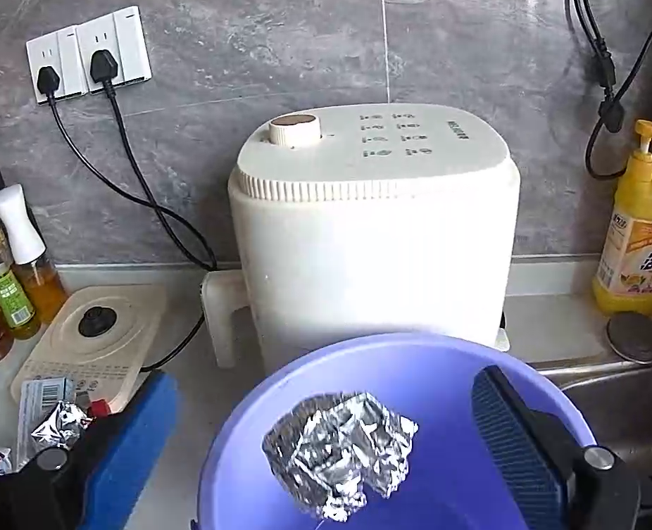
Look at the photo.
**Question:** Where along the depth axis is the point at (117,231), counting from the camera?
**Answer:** Depth: 55 centimetres.

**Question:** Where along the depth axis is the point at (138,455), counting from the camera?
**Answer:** Depth: 9 centimetres.

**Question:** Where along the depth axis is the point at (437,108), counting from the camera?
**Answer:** Depth: 36 centimetres.

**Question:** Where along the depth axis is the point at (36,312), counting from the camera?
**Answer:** Depth: 54 centimetres.

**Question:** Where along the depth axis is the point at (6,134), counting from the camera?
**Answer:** Depth: 47 centimetres.

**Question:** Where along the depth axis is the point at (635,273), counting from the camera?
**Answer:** Depth: 42 centimetres.

